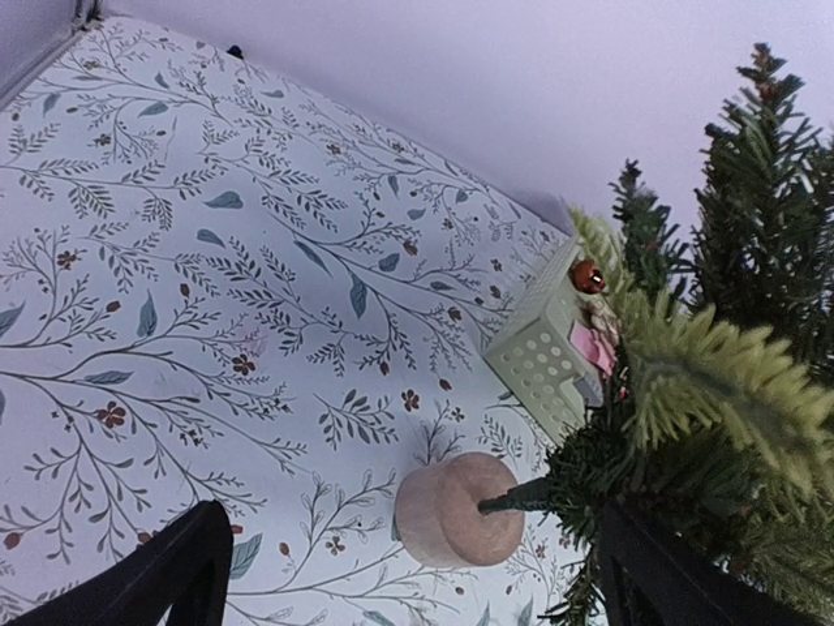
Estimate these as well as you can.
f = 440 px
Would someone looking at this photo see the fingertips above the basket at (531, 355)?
No.
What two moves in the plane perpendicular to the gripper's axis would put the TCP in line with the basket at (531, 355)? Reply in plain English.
Move 9.9 centimetres to the right and 10.8 centimetres down.
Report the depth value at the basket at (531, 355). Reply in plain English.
About 36.8 centimetres from the camera.
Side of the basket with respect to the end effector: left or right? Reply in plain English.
Looks like right.
